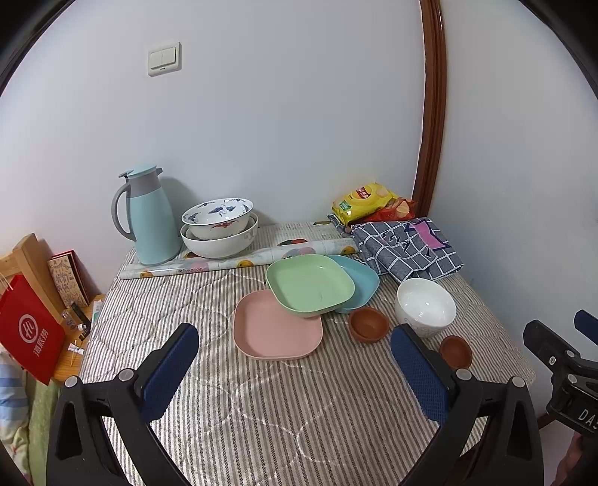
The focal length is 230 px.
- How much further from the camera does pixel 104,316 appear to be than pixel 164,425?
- 14.2 centimetres
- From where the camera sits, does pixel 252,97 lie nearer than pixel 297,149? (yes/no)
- yes
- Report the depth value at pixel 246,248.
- 57.3 centimetres
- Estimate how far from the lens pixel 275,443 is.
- 22.6 centimetres
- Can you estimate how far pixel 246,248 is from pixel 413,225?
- 43.9 centimetres
